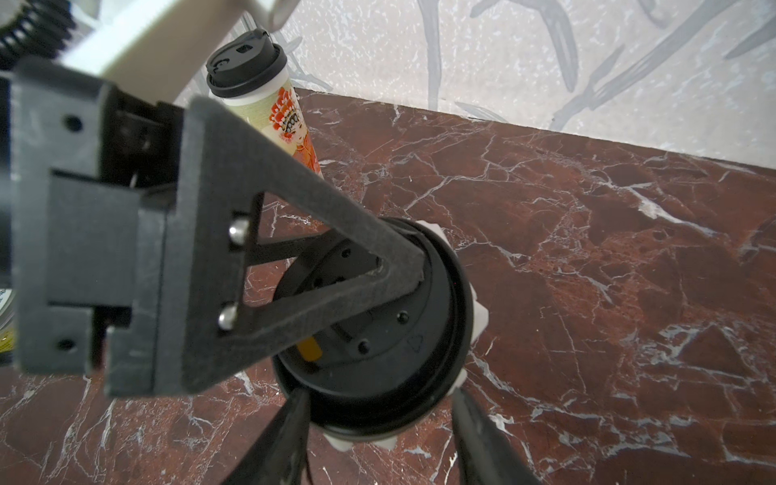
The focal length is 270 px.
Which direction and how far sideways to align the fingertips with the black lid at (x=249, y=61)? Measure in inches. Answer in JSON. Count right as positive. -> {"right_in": -5.3}
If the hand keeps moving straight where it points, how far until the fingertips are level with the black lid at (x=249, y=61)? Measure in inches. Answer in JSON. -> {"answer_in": 10.3}
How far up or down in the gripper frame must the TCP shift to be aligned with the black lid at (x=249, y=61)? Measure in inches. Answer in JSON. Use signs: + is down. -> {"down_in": -4.7}
